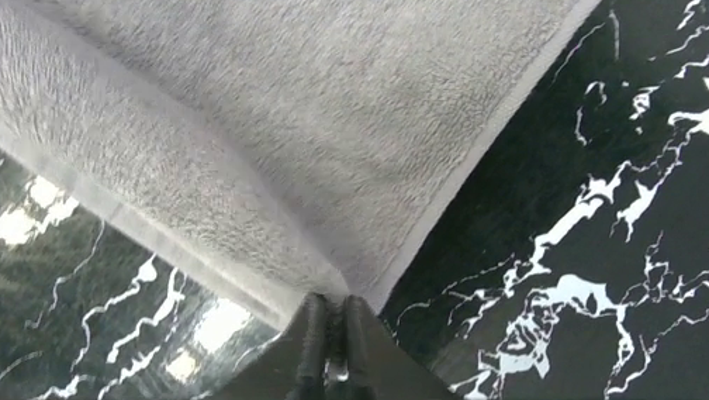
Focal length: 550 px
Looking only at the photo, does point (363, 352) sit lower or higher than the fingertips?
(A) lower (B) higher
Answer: (A)
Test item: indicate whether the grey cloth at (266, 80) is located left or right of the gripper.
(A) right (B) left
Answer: (B)
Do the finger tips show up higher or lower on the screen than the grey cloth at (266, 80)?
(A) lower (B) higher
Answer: (A)
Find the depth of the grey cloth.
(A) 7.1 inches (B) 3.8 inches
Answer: (A)
